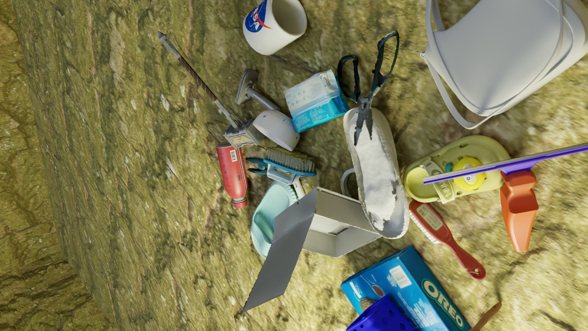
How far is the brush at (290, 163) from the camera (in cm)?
94.0
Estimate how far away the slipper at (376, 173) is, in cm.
76.5
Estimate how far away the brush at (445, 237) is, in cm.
73.8
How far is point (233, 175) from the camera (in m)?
1.07
